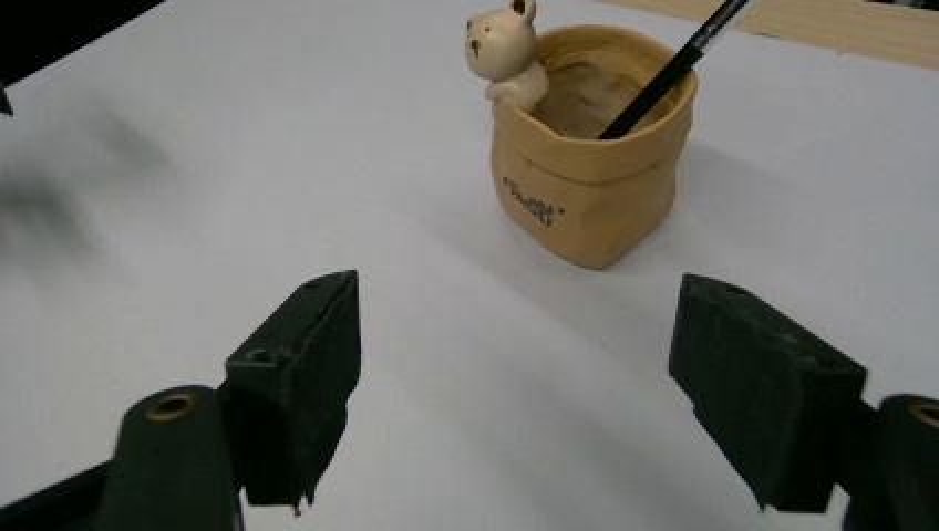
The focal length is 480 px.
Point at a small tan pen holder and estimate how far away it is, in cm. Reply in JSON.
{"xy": [592, 155], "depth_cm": 16.7}
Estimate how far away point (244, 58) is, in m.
0.412
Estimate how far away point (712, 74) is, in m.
0.283
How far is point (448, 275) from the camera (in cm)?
23.5
